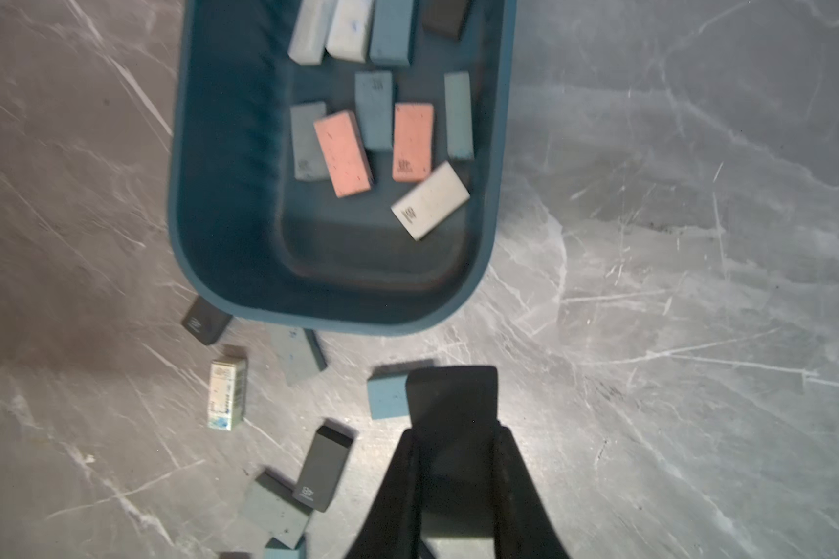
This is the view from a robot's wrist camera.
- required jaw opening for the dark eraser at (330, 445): 25 millimeters
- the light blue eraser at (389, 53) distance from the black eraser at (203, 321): 208 millimeters
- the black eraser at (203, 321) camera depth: 223 millimeters
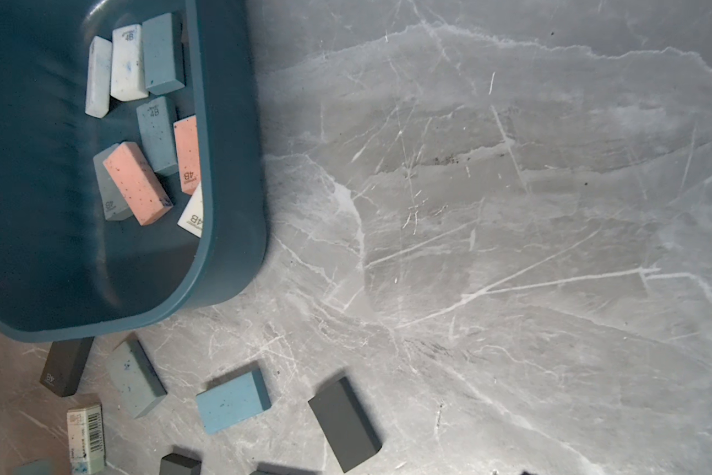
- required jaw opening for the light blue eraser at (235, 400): 24 millimeters
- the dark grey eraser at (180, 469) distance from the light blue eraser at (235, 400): 59 millimeters
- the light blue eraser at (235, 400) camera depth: 231 millimeters
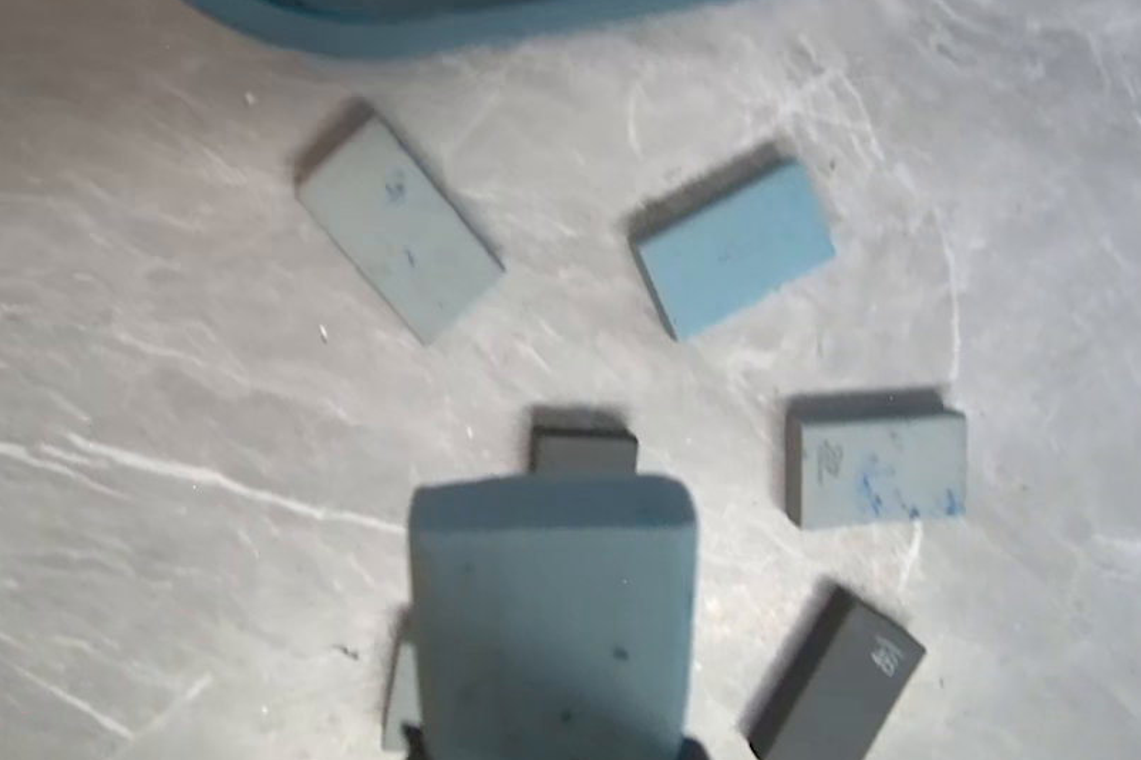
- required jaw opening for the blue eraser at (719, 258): 24 millimeters
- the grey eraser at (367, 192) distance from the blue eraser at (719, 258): 83 millimeters
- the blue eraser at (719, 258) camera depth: 226 millimeters
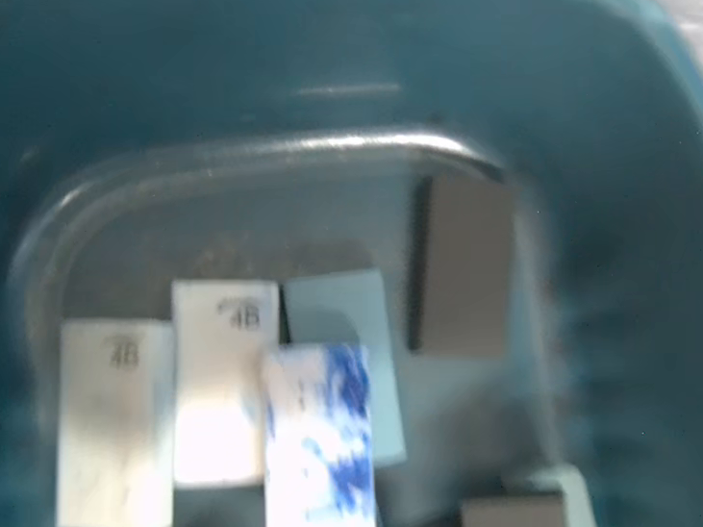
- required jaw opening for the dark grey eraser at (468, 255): 24 millimeters
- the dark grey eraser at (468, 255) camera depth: 166 millimeters
